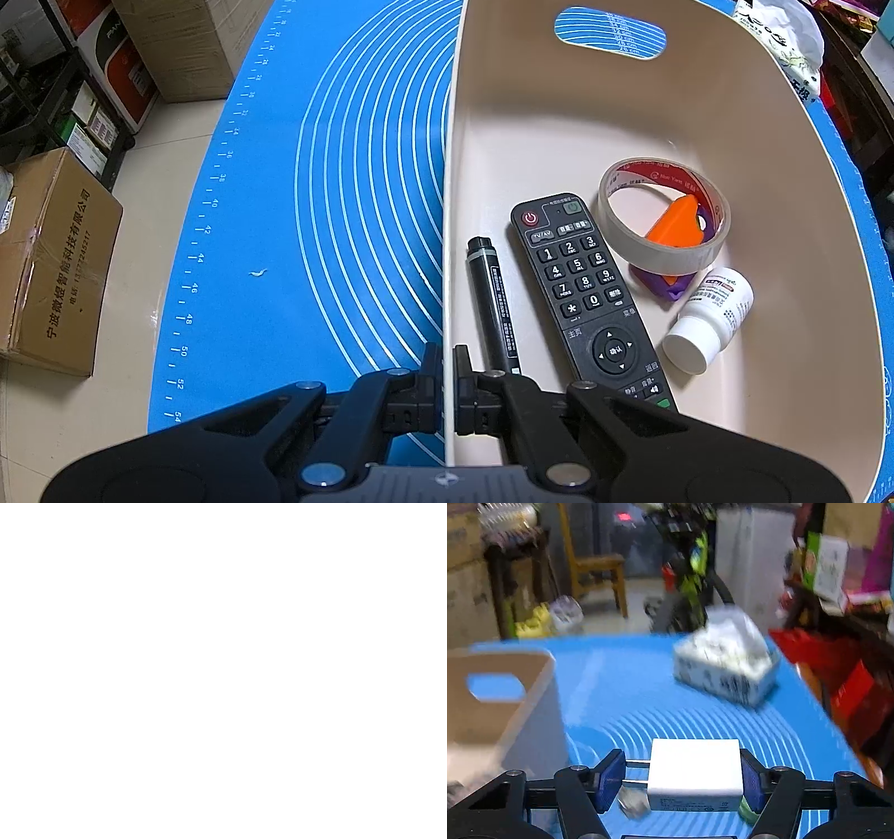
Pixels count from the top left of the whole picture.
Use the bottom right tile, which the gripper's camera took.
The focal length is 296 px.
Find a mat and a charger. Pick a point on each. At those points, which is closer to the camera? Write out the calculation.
Mat: at (623, 695), depth ~ 40.6 cm
Charger: at (694, 776), depth ~ 12.1 cm
Comparison: 12.1 < 40.6
Answer: charger
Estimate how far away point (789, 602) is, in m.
1.224
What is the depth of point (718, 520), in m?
1.626
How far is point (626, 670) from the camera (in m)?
0.466
